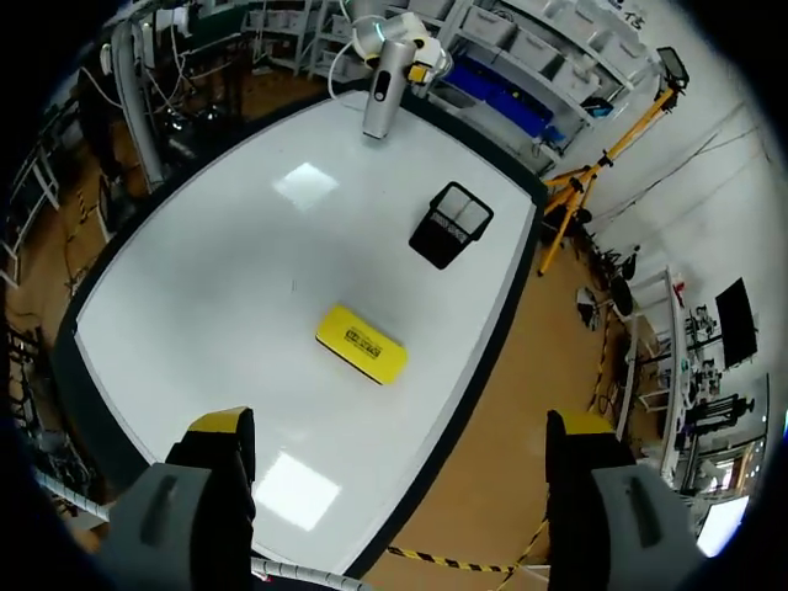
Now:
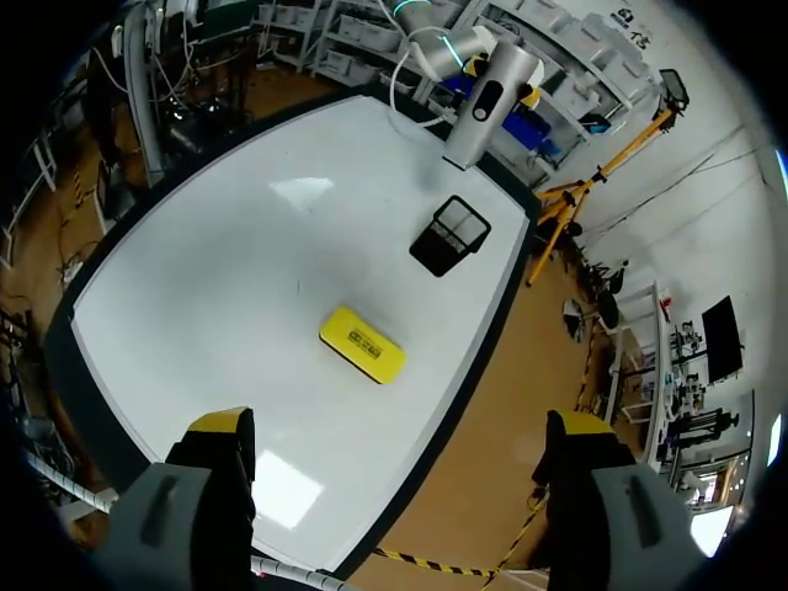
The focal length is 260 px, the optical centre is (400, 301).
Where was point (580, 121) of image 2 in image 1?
[582, 105]
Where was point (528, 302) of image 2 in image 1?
[539, 291]
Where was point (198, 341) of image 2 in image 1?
[197, 347]
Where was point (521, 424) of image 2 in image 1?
[537, 416]
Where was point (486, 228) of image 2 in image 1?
[489, 214]
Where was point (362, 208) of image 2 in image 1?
[359, 203]
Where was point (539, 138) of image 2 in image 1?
[543, 125]
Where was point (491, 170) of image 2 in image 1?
[491, 155]
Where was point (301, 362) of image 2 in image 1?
[299, 364]
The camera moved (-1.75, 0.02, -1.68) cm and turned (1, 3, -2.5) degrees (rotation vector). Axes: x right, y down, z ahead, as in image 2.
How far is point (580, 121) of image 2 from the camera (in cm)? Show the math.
Same point in image 1: (582, 105)
Lens distortion: too large to triangulate
Depth by eye: about 108.2 cm
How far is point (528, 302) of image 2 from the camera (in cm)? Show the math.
Same point in image 1: (539, 291)
Lens distortion: too large to triangulate
Depth by eye: about 162.6 cm
